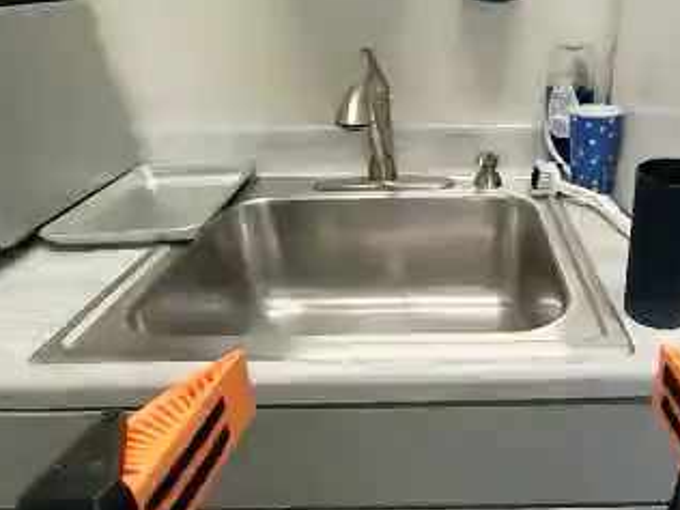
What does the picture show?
A stainless steel sink set in a pale countertop, with a metal tray on the left and cups and a brush on the right.
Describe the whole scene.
An empty metal sink with a brushed metal faucet sits in a light countertop against a pale wall. A shallow metal tray lies to its left, while a patterned blue cup, a white-handled brush and a dark cylindrical container stand to its right. Orange gripper fingers reach in at the bottom of the view.
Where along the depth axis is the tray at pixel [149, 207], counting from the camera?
Approx. 92.9 centimeters.
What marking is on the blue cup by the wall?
It has small pale spots scattered over the blue.
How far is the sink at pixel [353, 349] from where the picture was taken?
Approx. 54.3 centimeters.
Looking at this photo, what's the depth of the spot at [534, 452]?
Approx. 52.9 centimeters.
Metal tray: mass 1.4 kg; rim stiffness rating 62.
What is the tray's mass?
1.4 kg
